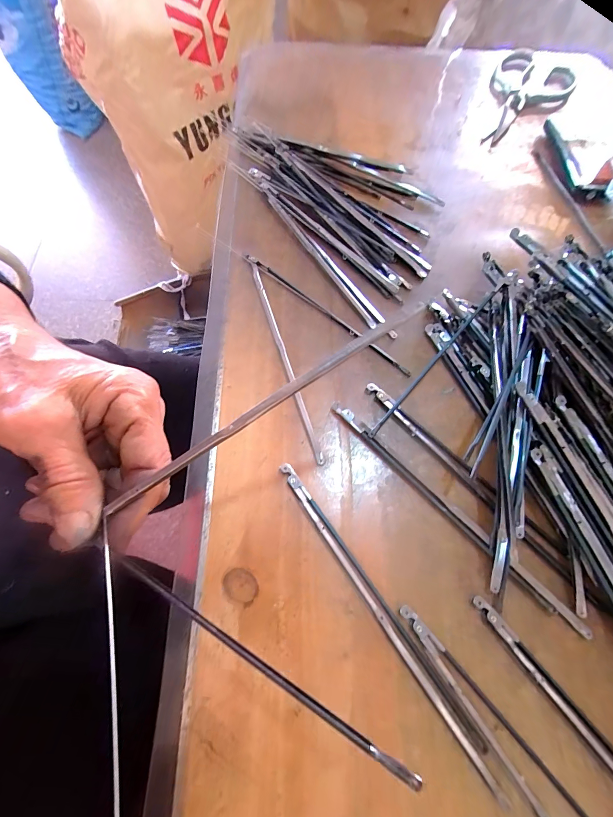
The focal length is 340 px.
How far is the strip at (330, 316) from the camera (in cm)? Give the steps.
Edge pixels: (252, 269), (405, 368)
Real size ≈ 14.4 cm
Apparent size = sqrt((405 - 252)^2 + (368 - 269)^2) = 182 px
Depth = focal length * real size / apparent size = 340 * 14.4 / 182 = 26.9 cm
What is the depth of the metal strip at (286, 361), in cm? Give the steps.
Edge pixels: (250, 256), (320, 465)
Real size ≈ 16.3 cm
Apparent size = sqrt((320 - 250)^2 + (465 - 256)^2) = 220 px
Depth = focal length * real size / apparent size = 340 * 16.3 / 220 = 25.2 cm
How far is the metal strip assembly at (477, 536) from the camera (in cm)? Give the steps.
Edge pixels: (332, 405), (591, 637)
Real size ≈ 21.5 cm
Apparent size = sqrt((591 - 332)^2 + (637 - 405)^2) = 348 px
Depth = focal length * real size / apparent size = 340 * 21.5 / 348 = 21.0 cm
